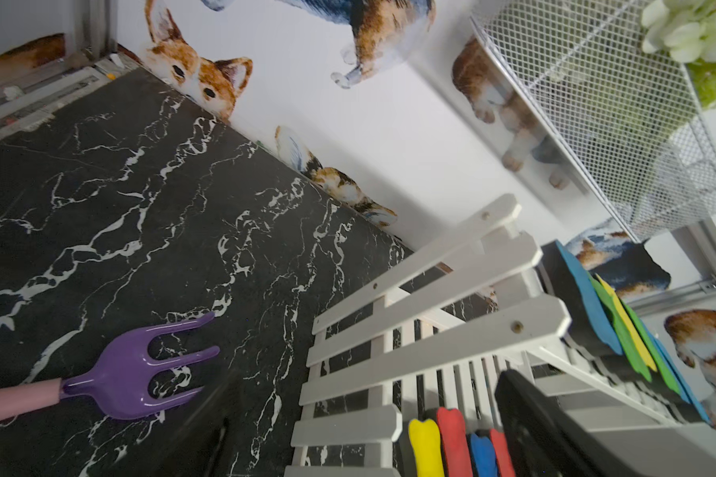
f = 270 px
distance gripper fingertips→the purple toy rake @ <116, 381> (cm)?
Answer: 25.7
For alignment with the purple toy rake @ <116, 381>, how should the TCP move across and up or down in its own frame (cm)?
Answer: 21.4 to the left, then 11.7 down
